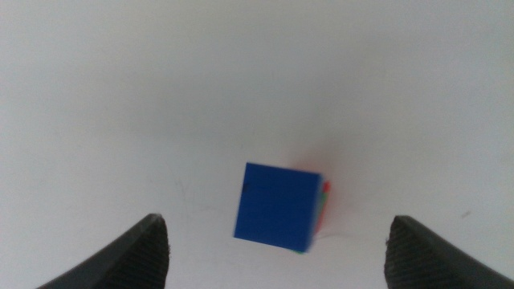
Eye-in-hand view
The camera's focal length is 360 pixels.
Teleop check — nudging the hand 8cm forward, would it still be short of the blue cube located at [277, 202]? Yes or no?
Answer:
yes
